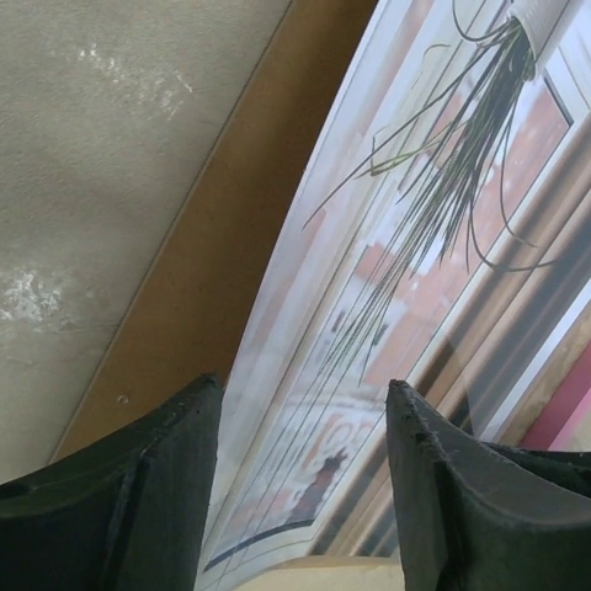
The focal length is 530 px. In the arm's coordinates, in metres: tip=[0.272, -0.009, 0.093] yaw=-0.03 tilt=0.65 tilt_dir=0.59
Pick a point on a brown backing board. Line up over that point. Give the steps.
Brown backing board: at (177, 337)
Where the gripper would land: (206, 282)
Offset right in the picture: about -0.014 m
Offset up in the picture: about -0.021 m
Picture right, in the arm's axes = (cos(yaw), sin(yaw)) = (cos(-0.03), sin(-0.03)) = (1.000, -0.030)
Picture up, in the arm's axes = (-sin(yaw), cos(yaw)) = (0.030, 1.000)
Move = offset right * picture right + offset up * picture up = -0.014 * (1.000, -0.030) + (-0.021) * (0.030, 1.000) = (-0.015, -0.021) m
Target = tip + move = (0.272, -0.009) + (-0.015, -0.021) = (0.257, -0.030) m
Distance to move = sqrt((-0.015)^2 + (-0.021)^2) = 0.026 m
Lined up before the move (within 0.02 m)? 0.026 >= 0.02, so no
